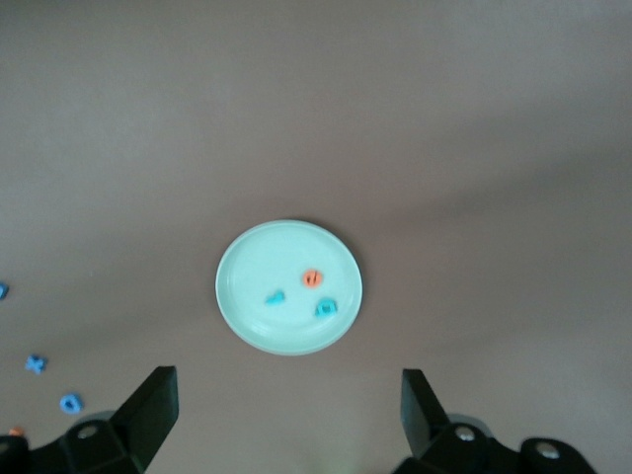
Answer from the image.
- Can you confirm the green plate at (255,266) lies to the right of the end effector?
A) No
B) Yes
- A) No
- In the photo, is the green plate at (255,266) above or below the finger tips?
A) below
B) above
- B) above
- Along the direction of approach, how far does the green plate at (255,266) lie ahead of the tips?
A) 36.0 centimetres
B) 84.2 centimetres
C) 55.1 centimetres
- A) 36.0 centimetres
